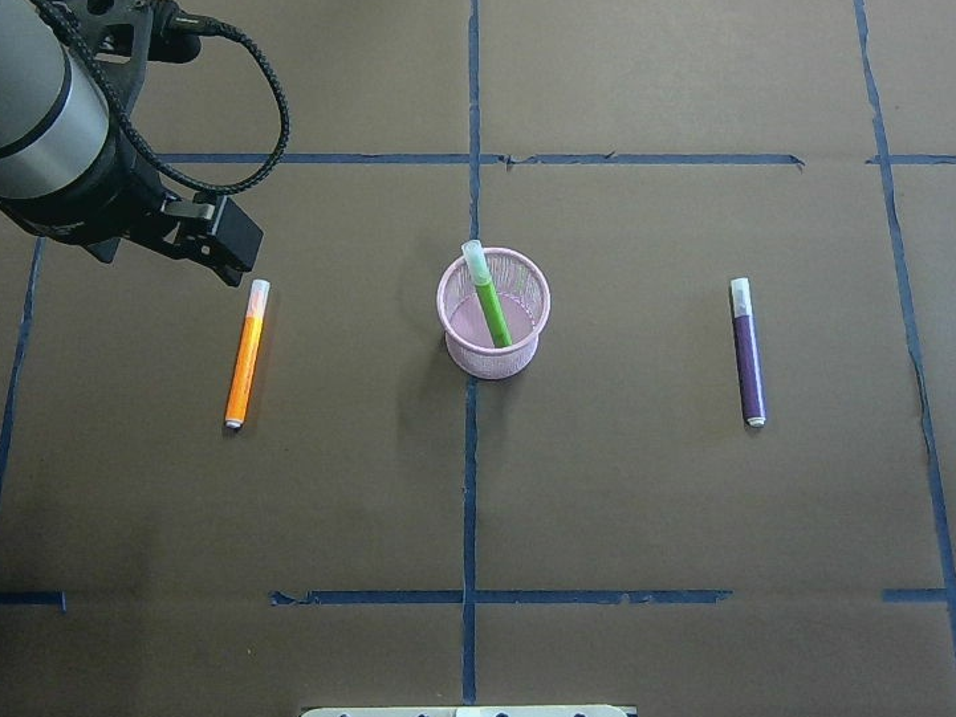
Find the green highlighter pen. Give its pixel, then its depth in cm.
(474, 255), 75.4 cm
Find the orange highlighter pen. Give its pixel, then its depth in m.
(257, 298), 0.841 m
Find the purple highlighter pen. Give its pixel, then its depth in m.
(749, 361), 0.817 m
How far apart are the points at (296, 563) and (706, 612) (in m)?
0.34
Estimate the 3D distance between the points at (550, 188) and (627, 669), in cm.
42.8
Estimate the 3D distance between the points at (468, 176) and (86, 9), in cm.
44.1
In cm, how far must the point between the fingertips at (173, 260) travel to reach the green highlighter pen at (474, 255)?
23.8
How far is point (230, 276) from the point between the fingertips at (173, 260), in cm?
5.3
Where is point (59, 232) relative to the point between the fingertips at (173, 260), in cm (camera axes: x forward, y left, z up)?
-13.7, 1.3, 1.3
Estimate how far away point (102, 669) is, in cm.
73.5
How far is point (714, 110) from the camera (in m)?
0.92
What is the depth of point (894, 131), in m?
0.91
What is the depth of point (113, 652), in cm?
73.7
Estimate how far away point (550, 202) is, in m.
0.89
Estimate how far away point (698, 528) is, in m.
0.78
